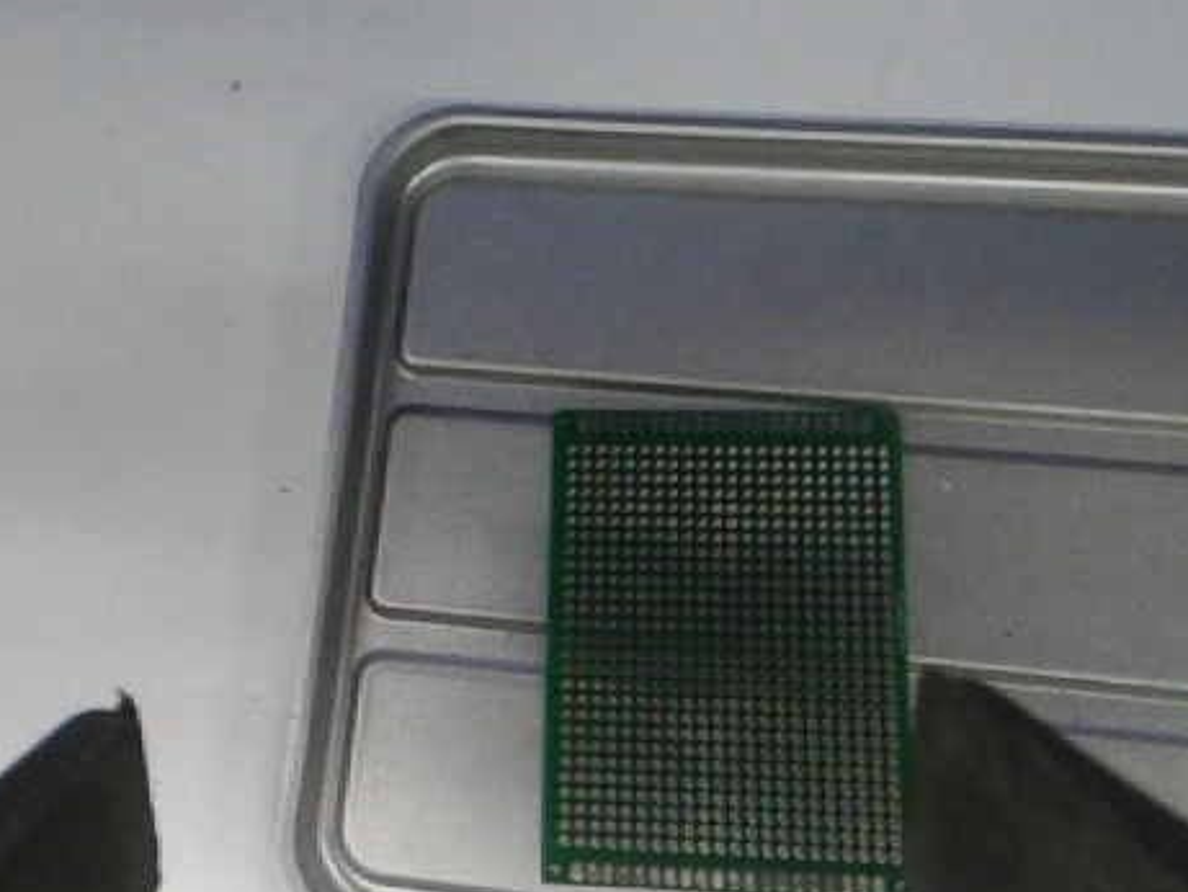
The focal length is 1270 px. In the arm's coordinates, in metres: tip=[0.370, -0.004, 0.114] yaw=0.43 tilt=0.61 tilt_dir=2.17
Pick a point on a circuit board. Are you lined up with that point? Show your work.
Circuit board: pixel (725, 648)
Where the gripper would land if lowered straight down: (606, 772)
Gap right in the picture: about 0.021 m
Gap up in the picture: about 0.020 m
Picture right, in the arm's axes = (cos(yaw), sin(yaw)) = (cos(0.43), sin(0.43)) = (0.909, 0.417)
Picture up, in the arm's axes = (-sin(yaw), cos(yaw)) = (-0.417, 0.909)
Move = gap right * picture right + gap up * picture up = 0.021 * (0.909, 0.417) + 0.020 * (-0.417, 0.909) = (0.011, 0.027) m
New position = tip + move = (0.370, -0.004) + (0.011, 0.027) = (0.381, 0.023) m
Length of the move = sqrt(0.011^2 + 0.027^2) = 0.029 m
Lined up (within 0.02 m)? 0.029 >= 0.02, so no
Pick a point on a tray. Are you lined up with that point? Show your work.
Tray: pixel (465, 705)
Where the gripper would land if lowered straight down: (606, 772)
Gap right in the picture: about -0.024 m
Gap up in the picture: about 0.011 m
Picture right, in the arm's axes = (cos(yaw), sin(yaw)) = (cos(0.43), sin(0.43)) = (0.909, 0.417)
Picture up, in the arm's axes = (-sin(yaw), cos(yaw)) = (-0.417, 0.909)
Move = gap right * picture right + gap up * picture up = -0.024 * (0.909, 0.417) + 0.011 * (-0.417, 0.909) = (-0.026, 0.000) m
New position = tip + move = (0.370, -0.004) + (-0.026, 0.000) = (0.344, -0.004) m
Length of the move = sqrt((-0.026)^2 + 0.000^2) = 0.026 m
Lined up (within 0.02 m)? 0.026 >= 0.02, so no
